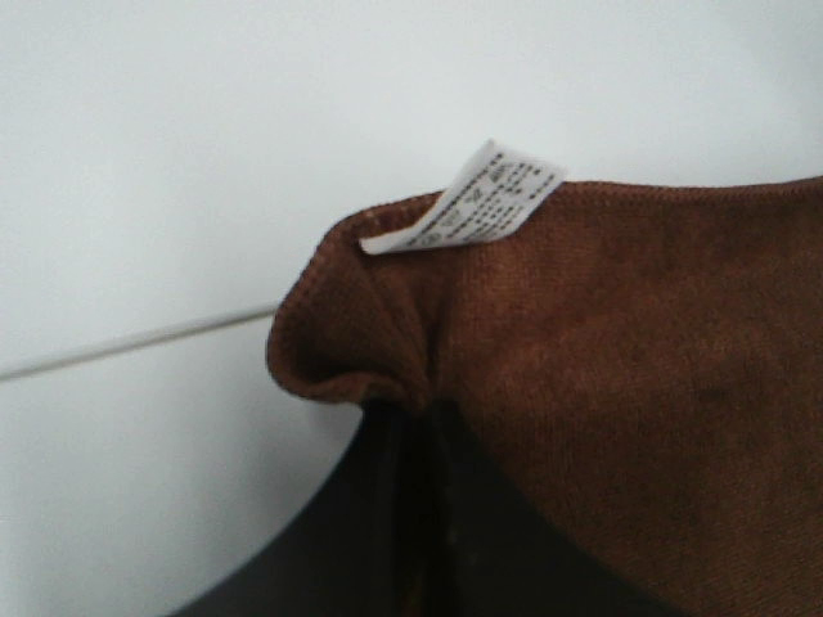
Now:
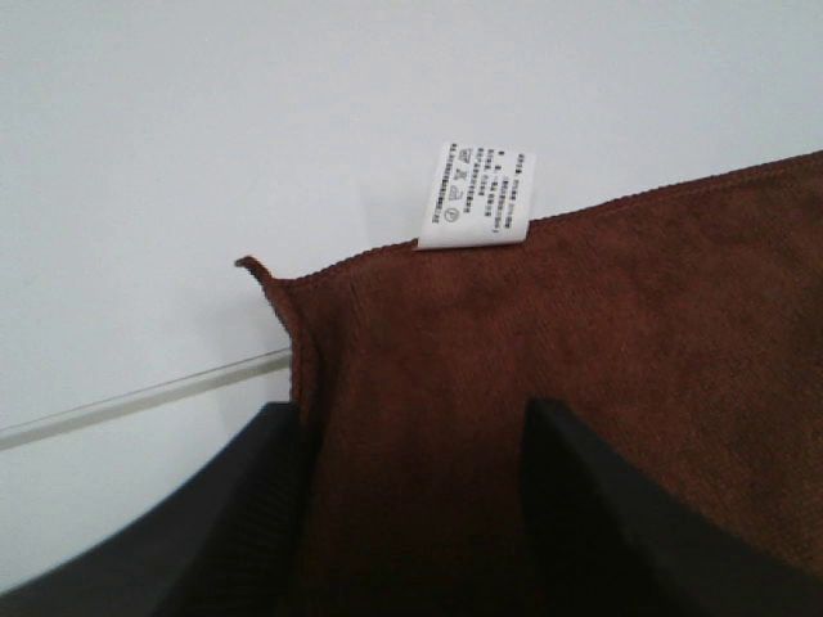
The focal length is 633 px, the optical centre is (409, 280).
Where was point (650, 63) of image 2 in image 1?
[526, 77]
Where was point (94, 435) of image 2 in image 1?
[59, 367]
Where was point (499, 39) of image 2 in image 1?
[408, 30]
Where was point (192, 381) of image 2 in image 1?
[137, 329]
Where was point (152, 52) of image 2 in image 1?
out of view
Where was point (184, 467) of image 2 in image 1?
[135, 396]
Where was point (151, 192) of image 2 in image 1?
[90, 148]
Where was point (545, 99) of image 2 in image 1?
[439, 100]
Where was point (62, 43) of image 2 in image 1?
out of view
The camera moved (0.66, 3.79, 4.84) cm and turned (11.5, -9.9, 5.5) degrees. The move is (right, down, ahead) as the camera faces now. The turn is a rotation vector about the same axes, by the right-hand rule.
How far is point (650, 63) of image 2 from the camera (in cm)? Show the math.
Same point in image 1: (526, 77)
Lens distortion: small
Corrected for the turn = (526, 77) rotated by (-11.5, 9.9, -5.5) degrees = (622, 189)
Parallax in y = 189 - 63 = 126 px
Pixels from centre = 189 - 280 = -91 px
Depth = (focal length * move down - pixels from centre * move ahead) / parallax = (633 * 3.79 - (-91) * 4.84) / 126 = (2399.07 - (-440.44)) / 126 = 2839.51 / 126 = 22.5 cm
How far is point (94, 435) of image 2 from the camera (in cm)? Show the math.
Same point in image 1: (59, 367)
Lens distortion: small
Corrected for the turn = (59, 367) rotated by (-11.5, 9.9, -5.5) degrees = (192, 518)
Parallax in x = 192 - 94 = 98 px
Pixels from centre = 192 - 409 = -217 px
Depth = (focal length * move right - pixels from centre * move ahead) / parallax = (633 * 0.66 - (-217) * 4.84) / 98 = (417.78 - (-1050.28)) / 98 = 1468.06 / 98 = 15.0 cm
